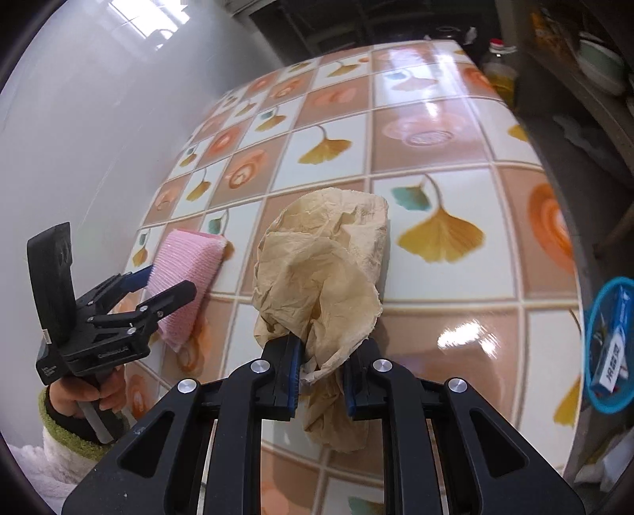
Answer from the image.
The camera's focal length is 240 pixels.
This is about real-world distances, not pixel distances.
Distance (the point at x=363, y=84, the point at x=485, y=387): 0.315 m
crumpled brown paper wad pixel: x=325, y=258
